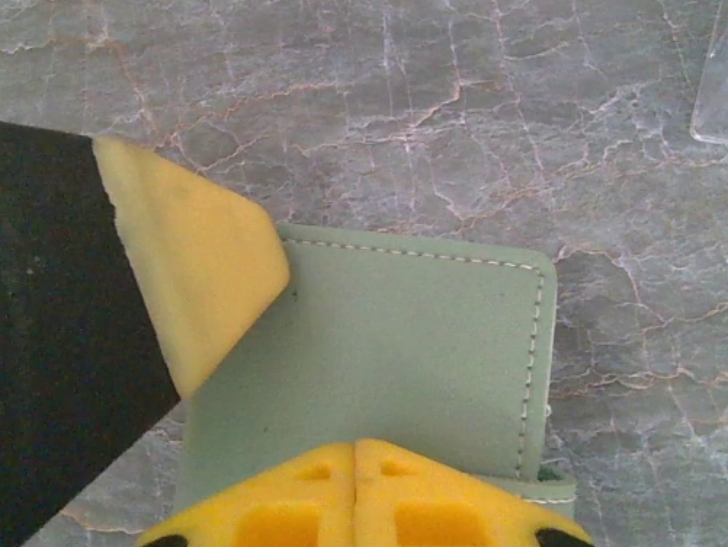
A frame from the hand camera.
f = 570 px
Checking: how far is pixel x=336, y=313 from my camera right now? It's about 4.3 in away.
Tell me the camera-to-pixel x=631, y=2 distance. Somewhere near 6.3 in.
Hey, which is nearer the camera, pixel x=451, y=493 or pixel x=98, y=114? It looks like pixel x=451, y=493 is nearer.
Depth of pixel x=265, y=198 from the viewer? The depth is 7.6 in.
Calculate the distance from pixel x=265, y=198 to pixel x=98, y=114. I'd say 3.2 in.
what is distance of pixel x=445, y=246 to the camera 4.2 in from the camera.
